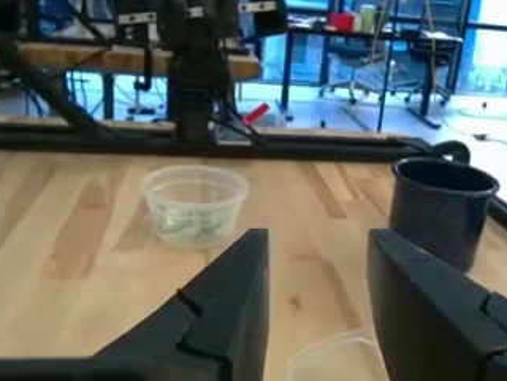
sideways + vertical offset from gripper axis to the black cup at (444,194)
13.3 centimetres right, 12.5 centimetres down
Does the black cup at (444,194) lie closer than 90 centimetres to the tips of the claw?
yes
